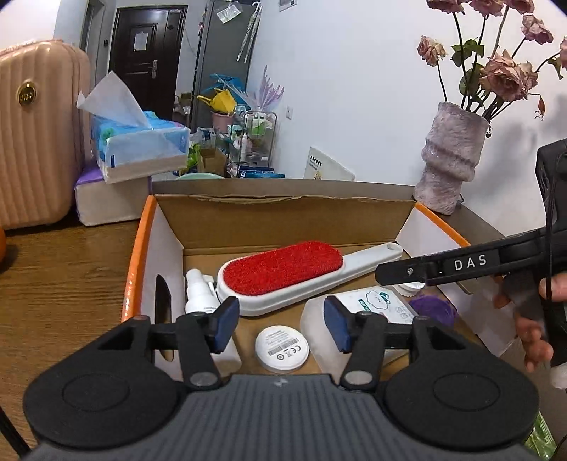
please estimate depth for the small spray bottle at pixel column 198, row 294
19.1 centimetres

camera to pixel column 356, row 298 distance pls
19.1 centimetres

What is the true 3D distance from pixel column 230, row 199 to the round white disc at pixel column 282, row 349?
14.2 centimetres

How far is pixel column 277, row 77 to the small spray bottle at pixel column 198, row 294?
200.4 centimetres

